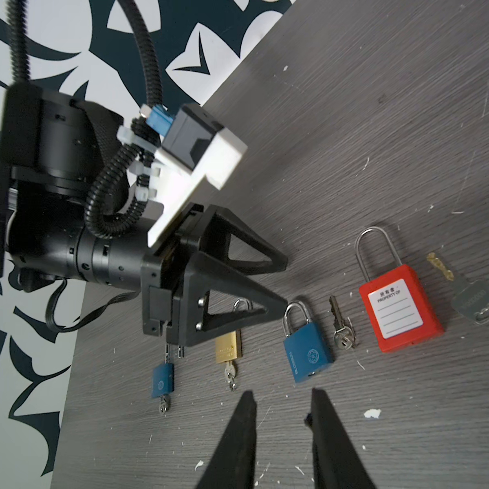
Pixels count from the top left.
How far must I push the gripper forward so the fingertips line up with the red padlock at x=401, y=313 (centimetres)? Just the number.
8.2

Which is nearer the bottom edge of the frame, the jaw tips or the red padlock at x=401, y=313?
the jaw tips

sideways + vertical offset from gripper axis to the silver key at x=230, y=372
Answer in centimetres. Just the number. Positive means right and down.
-5.6, 15.5

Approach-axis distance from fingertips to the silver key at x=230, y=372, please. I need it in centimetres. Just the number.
14.4

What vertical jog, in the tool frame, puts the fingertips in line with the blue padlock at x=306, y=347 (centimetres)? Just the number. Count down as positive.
8.5

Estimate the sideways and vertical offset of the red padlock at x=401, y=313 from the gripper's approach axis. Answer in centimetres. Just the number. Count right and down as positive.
7.9, 3.0

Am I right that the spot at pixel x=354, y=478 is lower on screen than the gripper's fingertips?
yes

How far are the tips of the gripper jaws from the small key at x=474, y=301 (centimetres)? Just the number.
14.5

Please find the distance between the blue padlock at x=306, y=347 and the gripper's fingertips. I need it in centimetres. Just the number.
13.9

